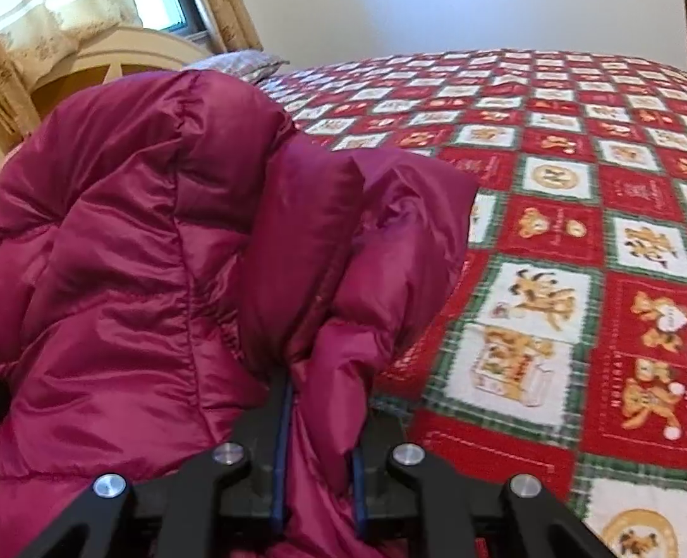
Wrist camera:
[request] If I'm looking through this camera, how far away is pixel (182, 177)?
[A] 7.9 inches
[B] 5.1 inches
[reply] B
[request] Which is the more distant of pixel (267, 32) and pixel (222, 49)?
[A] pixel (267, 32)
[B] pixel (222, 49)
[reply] A
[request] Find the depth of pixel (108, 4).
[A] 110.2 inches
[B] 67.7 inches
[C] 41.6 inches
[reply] C
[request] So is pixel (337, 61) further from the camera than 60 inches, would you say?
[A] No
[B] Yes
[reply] B
